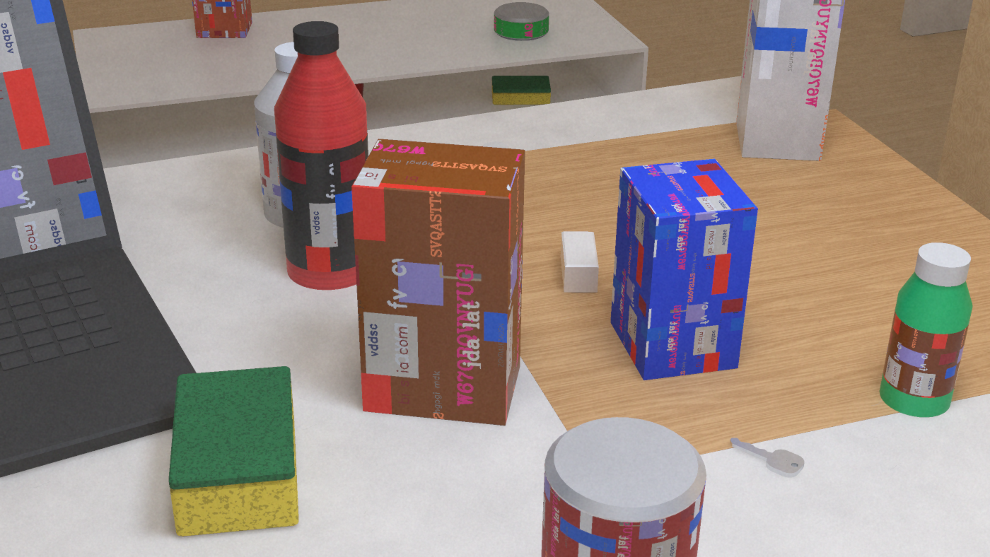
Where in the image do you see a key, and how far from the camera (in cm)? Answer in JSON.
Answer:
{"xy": [773, 459], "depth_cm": 78.0}

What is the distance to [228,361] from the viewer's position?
86.9 cm

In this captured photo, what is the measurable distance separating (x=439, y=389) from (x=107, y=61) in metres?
1.310

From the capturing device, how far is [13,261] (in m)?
0.945

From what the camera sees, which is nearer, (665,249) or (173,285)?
(665,249)

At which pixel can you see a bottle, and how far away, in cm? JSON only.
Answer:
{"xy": [928, 333], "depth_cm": 79.3}

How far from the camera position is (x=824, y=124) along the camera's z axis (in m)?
1.121

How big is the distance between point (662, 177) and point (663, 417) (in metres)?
0.151

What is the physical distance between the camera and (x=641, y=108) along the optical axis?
4.050ft

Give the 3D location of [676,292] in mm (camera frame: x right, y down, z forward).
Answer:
(113, 9, 824)

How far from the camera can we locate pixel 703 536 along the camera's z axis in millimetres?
727

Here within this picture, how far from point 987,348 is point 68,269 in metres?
0.637

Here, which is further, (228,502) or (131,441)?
(131,441)

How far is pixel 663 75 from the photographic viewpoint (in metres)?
3.664

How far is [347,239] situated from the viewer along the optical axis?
932mm

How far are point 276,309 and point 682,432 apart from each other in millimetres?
300

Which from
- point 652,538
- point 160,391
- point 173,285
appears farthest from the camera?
point 173,285

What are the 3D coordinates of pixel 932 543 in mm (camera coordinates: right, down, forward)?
(238, 145, 724)

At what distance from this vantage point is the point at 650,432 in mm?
626
